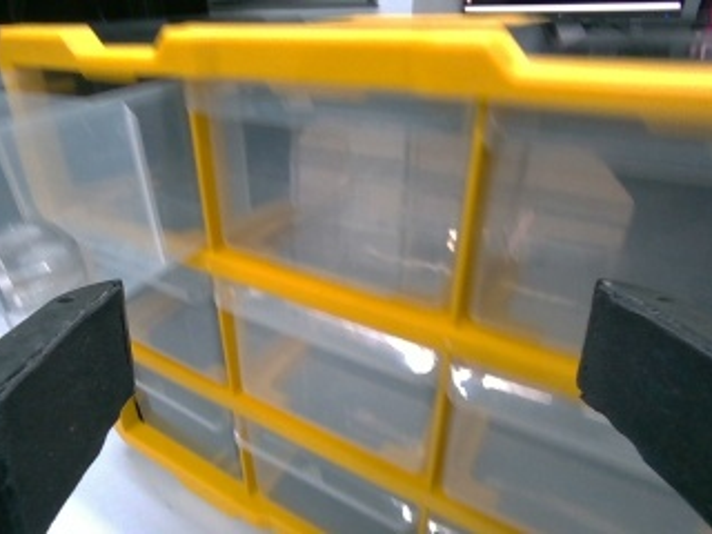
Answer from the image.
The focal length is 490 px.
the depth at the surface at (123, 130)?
0.177 m
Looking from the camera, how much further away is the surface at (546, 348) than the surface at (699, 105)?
0.055 m
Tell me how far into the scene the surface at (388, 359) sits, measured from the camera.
0.206 m
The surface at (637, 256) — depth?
0.153 m
